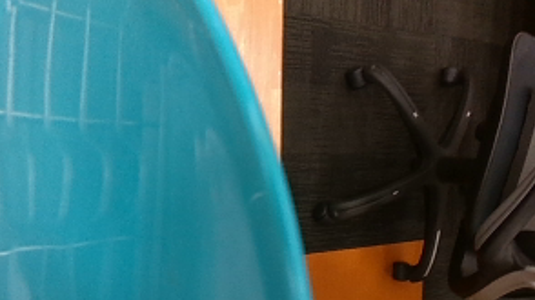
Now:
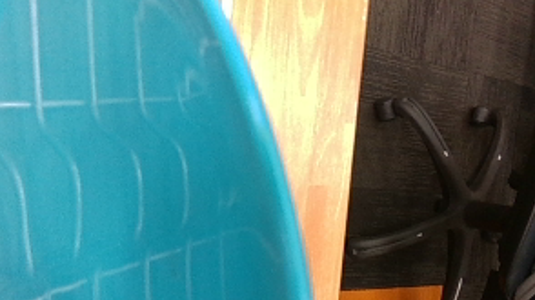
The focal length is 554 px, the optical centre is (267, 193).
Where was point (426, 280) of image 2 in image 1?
[409, 236]
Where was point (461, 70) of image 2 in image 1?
[428, 33]
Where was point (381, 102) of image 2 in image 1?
[351, 71]
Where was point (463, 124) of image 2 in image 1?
[433, 85]
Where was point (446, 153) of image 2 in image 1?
[416, 114]
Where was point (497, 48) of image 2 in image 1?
[463, 9]
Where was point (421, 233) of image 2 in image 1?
[397, 191]
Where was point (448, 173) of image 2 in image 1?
[419, 133]
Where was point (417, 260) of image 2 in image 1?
[398, 218]
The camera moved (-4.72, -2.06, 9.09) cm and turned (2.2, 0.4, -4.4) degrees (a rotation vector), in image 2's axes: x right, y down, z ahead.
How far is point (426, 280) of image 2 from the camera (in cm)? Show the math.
In image 1: (409, 236)
Lens distortion: small
Without the rotation = (409, 236) rotated by (-2.2, -0.4, 4.4) degrees = (401, 268)
Shift in x = 401 − 426 = -25 px
Pixels from centre = 401 − 267 = 134 px
Depth = (focal length × move right − pixels from centre × move ahead) ÷ shift = (554 × (-4.72) − 134 × 9.09) ÷ (-25) = (-2614.88 − 1218.06) ÷ (-25) = -3832.94 ÷ (-25) = 153.3 cm
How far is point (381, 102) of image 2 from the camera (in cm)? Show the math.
In image 1: (351, 71)
Lens distortion: small
Without the rotation = (351, 71) rotated by (-2.2, -0.4, 4.4) degrees = (355, 100)
Shift in x = 355 − 381 = -26 px
Pixels from centre = 355 − 267 = 88 px
Depth = (focal length × move right − pixels from centre × move ahead) ÷ shift = (554 × (-4.72) − 88 × 9.09) ÷ (-26) = (-2614.88 − 799.92) ÷ (-26) = -3414.8 ÷ (-26) = 131.3 cm
